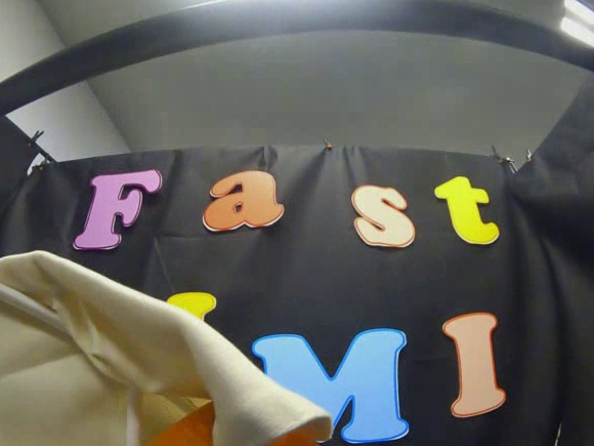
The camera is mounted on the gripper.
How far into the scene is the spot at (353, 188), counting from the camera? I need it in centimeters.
95.4 centimeters
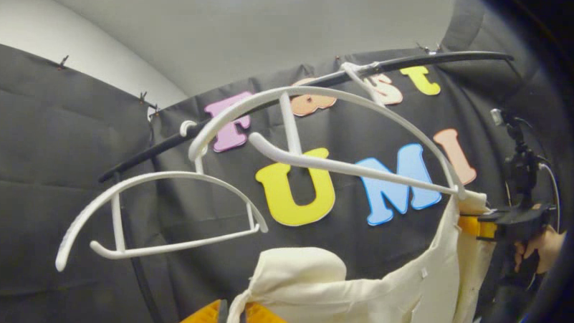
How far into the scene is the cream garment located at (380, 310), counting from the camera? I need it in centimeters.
13.4 centimeters
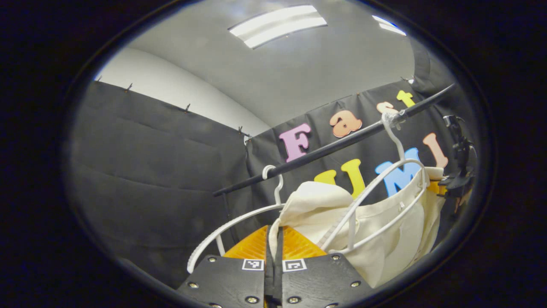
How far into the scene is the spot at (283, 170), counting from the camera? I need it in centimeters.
27.2 centimeters
